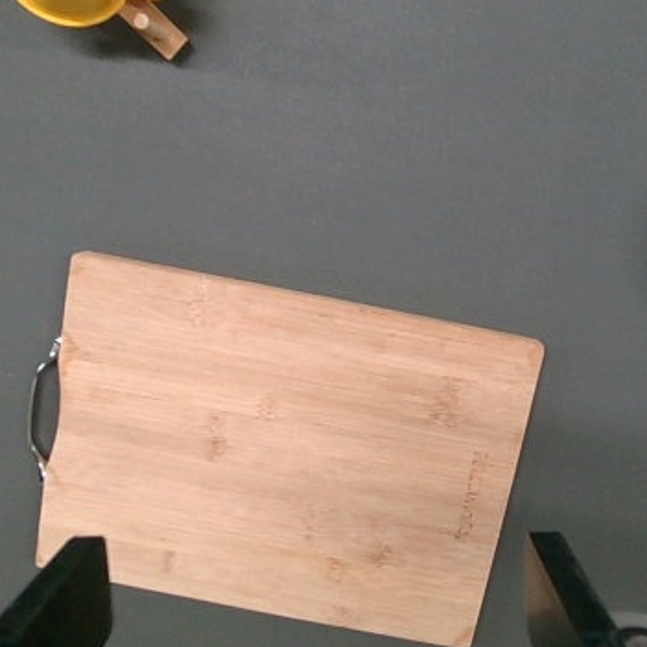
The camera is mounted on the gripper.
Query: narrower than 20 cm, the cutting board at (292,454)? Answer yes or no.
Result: no
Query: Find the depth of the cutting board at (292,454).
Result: 51.4 cm
